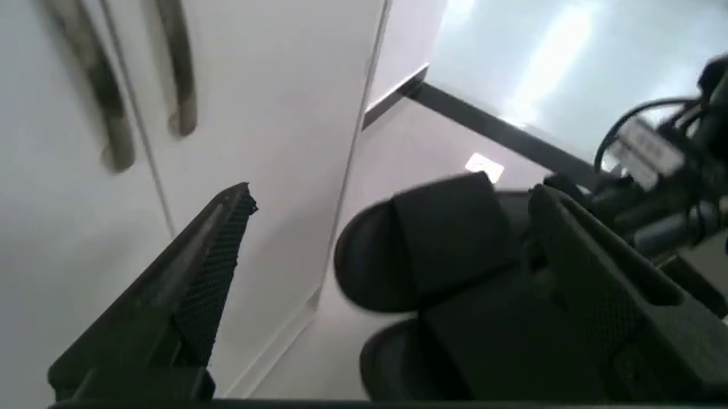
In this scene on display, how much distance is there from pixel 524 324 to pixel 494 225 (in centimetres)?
7.2

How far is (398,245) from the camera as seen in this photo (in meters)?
0.28

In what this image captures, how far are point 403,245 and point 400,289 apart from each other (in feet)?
0.10

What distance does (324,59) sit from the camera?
0.31 meters

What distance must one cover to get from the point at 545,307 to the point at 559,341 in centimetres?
2.4

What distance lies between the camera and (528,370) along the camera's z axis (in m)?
0.24

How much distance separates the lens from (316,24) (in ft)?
0.92

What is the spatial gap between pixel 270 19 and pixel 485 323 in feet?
0.82

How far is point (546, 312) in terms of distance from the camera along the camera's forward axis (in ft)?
0.86

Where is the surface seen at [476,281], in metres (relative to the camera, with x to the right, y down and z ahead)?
(0.082, 0.051, 0.266)

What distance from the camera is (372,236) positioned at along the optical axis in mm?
284

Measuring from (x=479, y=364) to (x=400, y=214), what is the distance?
0.12 m

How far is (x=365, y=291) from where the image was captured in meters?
0.27

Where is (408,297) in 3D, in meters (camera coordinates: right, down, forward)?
(0.034, 0.063, 0.271)

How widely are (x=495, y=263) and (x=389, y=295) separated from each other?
3.11 inches

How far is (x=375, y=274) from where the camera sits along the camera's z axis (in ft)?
0.90

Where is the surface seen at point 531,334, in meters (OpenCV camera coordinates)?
(0.117, 0.086, 0.255)

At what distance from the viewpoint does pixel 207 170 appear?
271 millimetres
